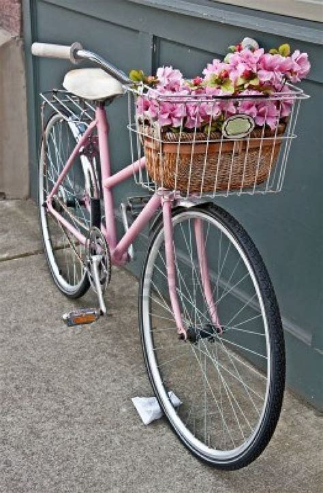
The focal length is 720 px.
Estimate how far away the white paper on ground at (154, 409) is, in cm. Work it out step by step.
Endpoints: (137, 413), (175, 394)
True size ≈ 18.1 cm
Size in the image = √((175 − 137)² + (413 − 394)²) = 42 px
Distance = focal length × true size ÷ size in the image = 720 × 18.1 ÷ 42 = 310.3 cm
